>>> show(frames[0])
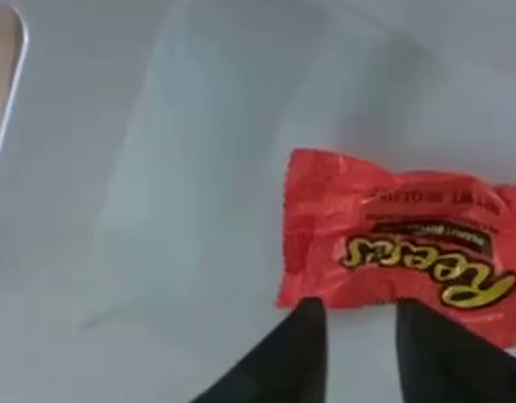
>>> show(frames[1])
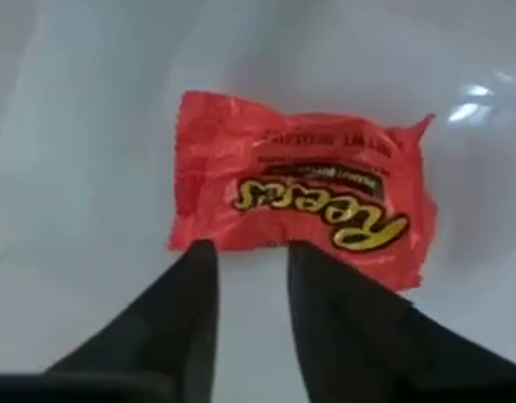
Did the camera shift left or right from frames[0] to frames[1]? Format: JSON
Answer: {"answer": "right"}
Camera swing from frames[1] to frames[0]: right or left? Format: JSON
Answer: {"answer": "left"}
